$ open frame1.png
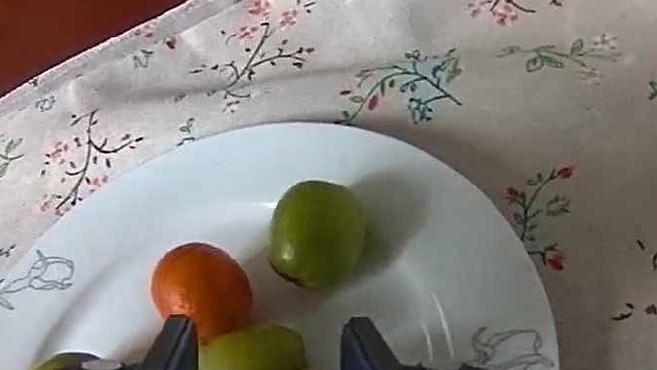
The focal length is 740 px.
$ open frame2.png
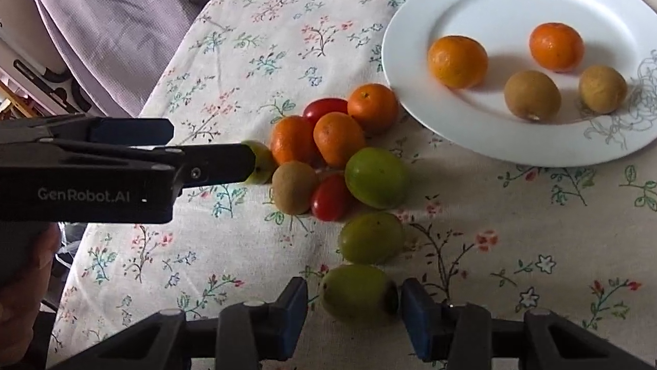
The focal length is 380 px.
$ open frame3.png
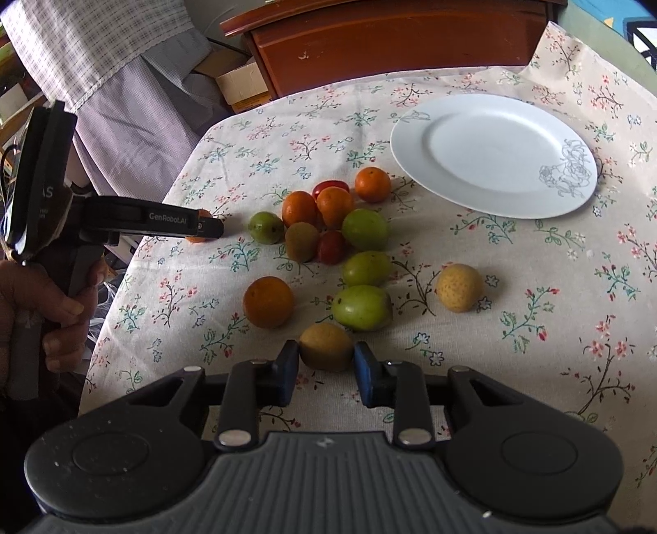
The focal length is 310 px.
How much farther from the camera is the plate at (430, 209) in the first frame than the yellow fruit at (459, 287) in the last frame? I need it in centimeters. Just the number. 6.3
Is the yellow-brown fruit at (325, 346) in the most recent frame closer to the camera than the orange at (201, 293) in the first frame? Yes.
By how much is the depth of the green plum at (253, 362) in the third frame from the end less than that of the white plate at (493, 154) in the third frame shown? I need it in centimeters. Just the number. 3.7
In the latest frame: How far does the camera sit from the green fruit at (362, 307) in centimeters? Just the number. 16.8
